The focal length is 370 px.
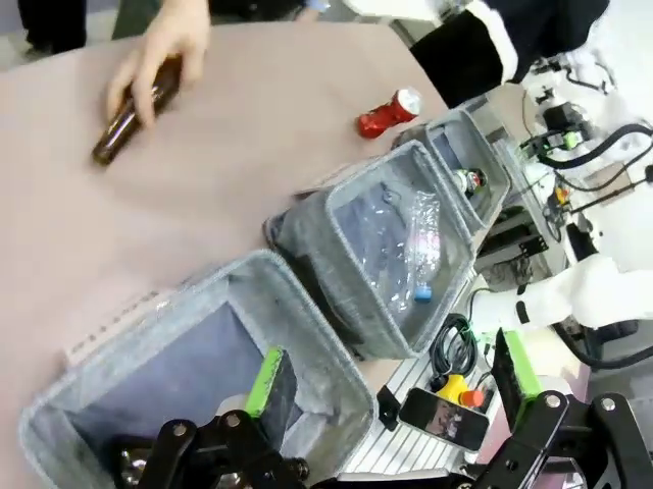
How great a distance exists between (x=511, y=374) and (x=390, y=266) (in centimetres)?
44.8

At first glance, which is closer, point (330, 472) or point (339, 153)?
point (330, 472)

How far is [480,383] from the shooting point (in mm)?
833

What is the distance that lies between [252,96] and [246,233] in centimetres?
22.1

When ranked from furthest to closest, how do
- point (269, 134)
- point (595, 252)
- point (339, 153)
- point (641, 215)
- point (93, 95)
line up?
point (641, 215) > point (595, 252) > point (339, 153) > point (269, 134) > point (93, 95)

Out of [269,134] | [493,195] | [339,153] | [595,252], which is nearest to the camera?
[269,134]

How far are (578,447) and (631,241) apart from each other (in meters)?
2.999

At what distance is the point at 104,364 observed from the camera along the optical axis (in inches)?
10.82

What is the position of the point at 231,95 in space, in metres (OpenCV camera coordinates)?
(-0.135, -0.219, 0.482)

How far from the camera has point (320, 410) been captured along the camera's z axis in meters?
0.399

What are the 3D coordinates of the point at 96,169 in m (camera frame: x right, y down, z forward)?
(-0.246, -0.086, 0.336)

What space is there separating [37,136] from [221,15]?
403mm

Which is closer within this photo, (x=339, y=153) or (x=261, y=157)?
(x=261, y=157)

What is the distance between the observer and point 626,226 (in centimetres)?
208.7

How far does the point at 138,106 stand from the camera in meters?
0.329

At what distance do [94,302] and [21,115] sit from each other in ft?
0.753

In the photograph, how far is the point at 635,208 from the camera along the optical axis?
1.991 m

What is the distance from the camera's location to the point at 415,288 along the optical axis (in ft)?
1.816

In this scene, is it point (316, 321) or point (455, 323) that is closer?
point (316, 321)

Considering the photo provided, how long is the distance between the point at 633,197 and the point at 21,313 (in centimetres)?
304.1

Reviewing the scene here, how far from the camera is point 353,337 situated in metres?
0.421

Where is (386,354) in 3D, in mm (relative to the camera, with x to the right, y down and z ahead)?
(69, 121, 415)

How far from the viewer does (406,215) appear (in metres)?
0.606
